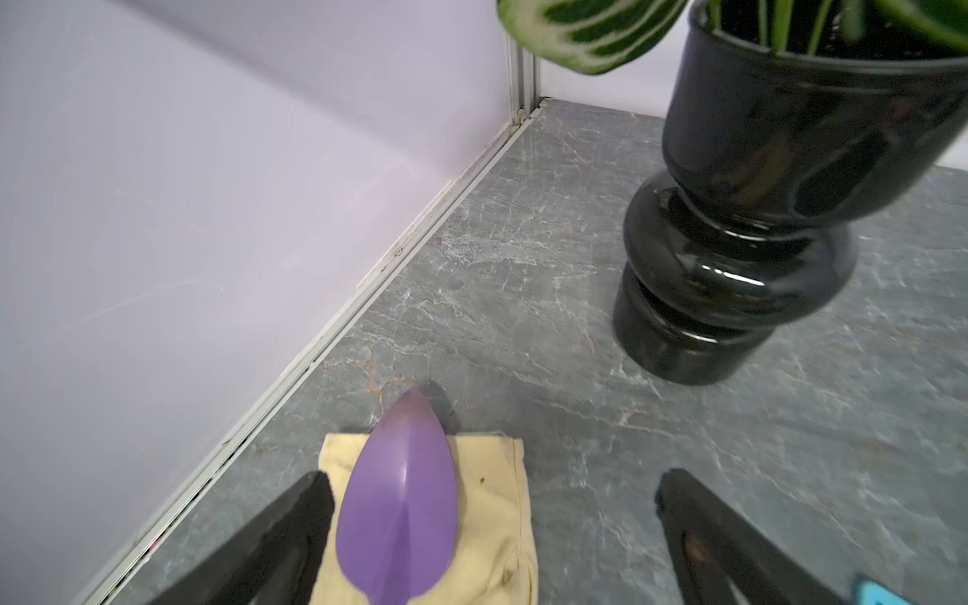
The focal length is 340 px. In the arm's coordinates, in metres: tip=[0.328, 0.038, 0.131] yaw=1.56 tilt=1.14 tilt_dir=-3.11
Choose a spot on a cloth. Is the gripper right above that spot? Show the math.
Cloth: pixel (492, 572)
Where the gripper would land: (504, 534)
Gap right in the image ≈ -0.007 m
Gap up in the image ≈ -0.015 m
Image right, in the arm's axes = (cos(yaw), sin(yaw)) = (cos(1.56), sin(1.56)) = (0.011, 1.000)
Image up, in the arm's axes = (-sin(yaw), cos(yaw)) = (-1.000, 0.011)
Move = gap right · image right + gap up · image up = -0.007 · (0.011, 1.000) + (-0.015) · (-1.000, 0.011) = (0.015, -0.007) m
Goal = tip + move = (0.328, 0.038) + (0.015, -0.007) = (0.343, 0.031) m
Distance to move = √(0.015² + (-0.007)²) = 0.017 m
Lined up (within 0.02 m)? 0.017 < 0.02, so yes
